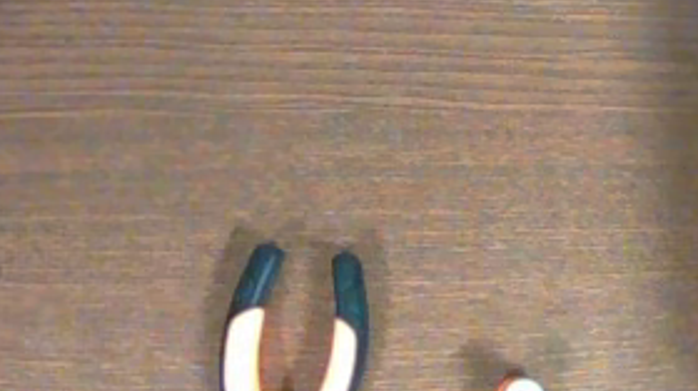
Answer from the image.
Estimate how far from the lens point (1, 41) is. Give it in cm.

37.6 cm

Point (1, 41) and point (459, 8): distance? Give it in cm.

20.1 cm

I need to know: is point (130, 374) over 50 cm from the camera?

no

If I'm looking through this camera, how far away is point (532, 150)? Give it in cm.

34.2 cm

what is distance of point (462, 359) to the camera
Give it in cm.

32.7 cm

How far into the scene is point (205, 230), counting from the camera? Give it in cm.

34.9 cm

